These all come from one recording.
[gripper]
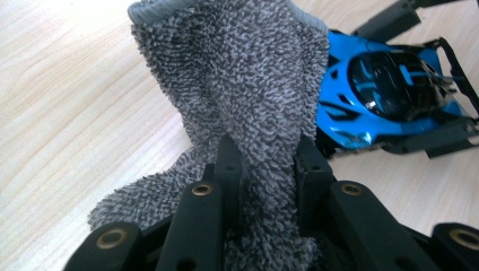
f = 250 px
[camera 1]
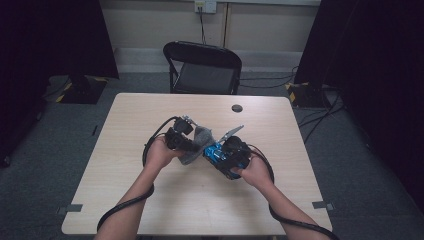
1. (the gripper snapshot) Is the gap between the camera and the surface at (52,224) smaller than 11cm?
No.
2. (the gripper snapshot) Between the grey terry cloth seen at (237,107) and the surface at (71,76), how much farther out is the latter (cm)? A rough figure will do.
10cm.
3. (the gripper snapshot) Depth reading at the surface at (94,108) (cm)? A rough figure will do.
19cm.
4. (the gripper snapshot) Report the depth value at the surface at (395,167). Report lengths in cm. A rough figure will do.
21cm.
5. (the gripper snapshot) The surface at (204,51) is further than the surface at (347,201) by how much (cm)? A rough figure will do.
3cm.
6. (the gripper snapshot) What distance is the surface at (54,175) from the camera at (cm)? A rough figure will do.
17cm.
